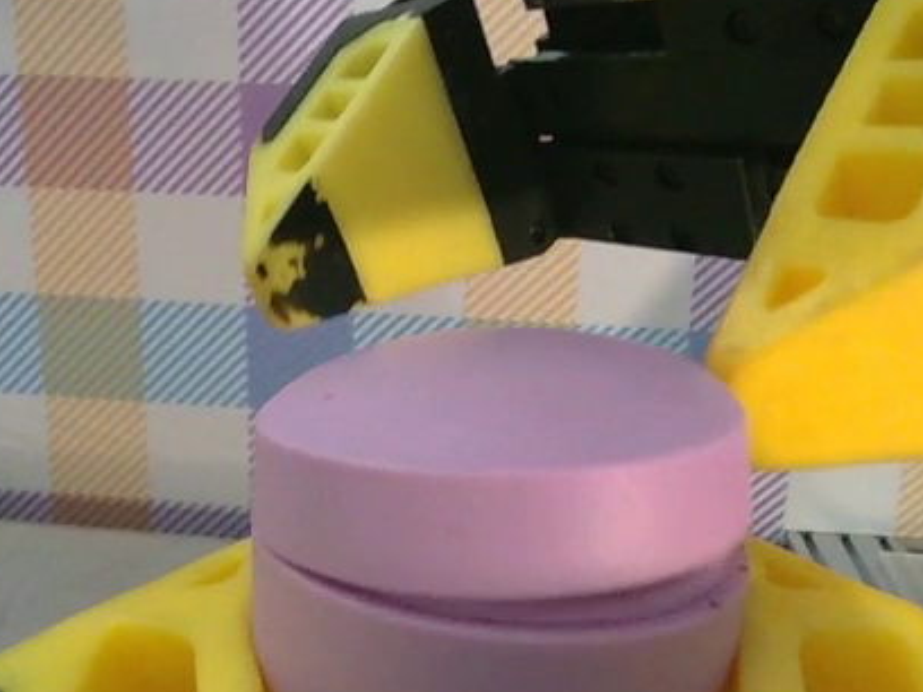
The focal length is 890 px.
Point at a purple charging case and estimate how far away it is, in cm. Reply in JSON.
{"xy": [501, 516], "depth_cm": 5.3}
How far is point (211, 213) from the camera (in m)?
0.698
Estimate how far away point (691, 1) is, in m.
0.156
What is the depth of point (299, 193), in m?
0.155
